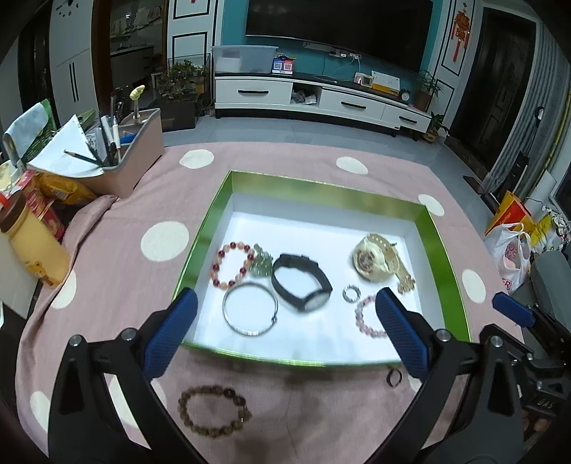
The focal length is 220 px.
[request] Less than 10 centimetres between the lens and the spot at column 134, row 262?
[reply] No
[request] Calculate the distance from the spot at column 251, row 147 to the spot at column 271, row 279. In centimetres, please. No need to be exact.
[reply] 31 centimetres
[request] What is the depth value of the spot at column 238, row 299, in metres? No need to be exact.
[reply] 0.22 metres
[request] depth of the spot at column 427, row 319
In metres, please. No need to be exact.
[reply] 0.21 metres
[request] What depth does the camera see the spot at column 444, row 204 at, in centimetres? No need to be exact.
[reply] 41 centimetres
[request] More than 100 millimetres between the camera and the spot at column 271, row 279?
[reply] Yes
